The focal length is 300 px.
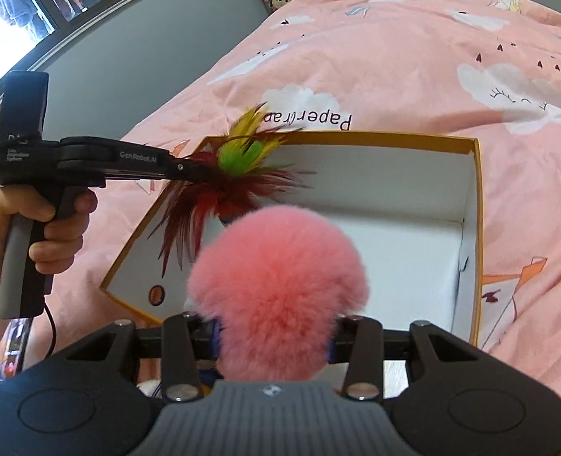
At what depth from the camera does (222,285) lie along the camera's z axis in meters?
0.095

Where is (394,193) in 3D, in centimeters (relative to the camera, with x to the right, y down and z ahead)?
(11.7, -3.6, 29.9)

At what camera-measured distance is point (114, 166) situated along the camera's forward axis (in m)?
0.164

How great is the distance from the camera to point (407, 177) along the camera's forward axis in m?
0.276

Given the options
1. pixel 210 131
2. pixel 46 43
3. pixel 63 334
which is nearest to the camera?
pixel 63 334

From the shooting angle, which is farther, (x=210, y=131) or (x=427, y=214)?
(x=210, y=131)

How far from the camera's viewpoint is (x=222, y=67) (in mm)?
737

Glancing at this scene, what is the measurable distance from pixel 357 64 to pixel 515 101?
0.816 ft

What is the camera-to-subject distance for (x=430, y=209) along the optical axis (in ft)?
0.964

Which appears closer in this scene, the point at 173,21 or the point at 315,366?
the point at 315,366

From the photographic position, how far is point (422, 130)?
1.151 feet

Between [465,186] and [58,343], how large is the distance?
450mm

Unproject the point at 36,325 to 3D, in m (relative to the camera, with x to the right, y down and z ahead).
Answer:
(-0.287, 0.116, 0.263)

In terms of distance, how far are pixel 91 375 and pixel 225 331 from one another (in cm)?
4.6

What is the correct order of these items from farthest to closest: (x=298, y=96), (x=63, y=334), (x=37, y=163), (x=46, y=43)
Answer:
(x=46, y=43)
(x=298, y=96)
(x=63, y=334)
(x=37, y=163)

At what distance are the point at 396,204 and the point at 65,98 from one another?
4.379 feet

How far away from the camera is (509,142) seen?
29.5 centimetres

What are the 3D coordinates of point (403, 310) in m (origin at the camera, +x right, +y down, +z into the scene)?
(0.113, 0.076, 0.260)

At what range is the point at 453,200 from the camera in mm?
269

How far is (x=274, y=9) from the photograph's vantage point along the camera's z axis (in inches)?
64.83

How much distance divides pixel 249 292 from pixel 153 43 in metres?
1.586

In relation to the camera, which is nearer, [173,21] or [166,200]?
[166,200]

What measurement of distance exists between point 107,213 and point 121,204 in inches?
1.09
